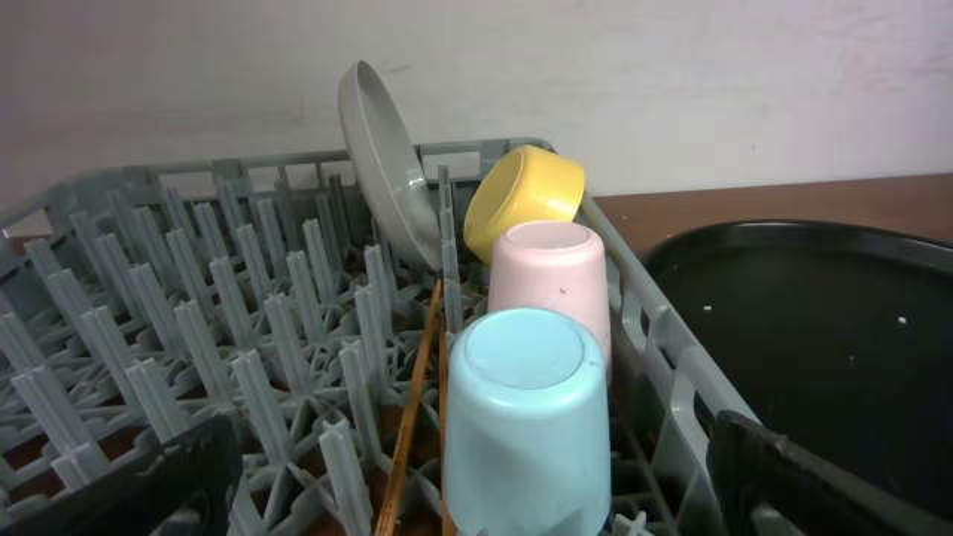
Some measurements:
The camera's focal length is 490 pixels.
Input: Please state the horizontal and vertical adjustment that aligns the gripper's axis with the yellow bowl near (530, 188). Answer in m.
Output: Right by 0.040 m and down by 0.033 m.
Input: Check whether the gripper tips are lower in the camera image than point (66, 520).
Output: No.
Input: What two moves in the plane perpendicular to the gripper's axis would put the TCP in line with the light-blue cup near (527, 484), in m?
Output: Right by 0.018 m and down by 0.067 m.
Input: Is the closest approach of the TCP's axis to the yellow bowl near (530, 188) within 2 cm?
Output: No.
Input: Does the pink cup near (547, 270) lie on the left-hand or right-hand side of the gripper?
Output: Right.
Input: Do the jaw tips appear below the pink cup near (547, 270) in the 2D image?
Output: Yes.
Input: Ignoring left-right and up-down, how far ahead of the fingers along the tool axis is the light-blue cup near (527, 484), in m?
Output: 0.045 m.
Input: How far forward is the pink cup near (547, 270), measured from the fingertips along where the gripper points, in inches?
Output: 5.4 in.
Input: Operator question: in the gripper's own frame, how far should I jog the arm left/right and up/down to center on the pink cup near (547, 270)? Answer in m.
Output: Right by 0.034 m and down by 0.030 m.
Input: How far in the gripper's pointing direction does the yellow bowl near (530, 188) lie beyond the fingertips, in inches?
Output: 11.0 in.
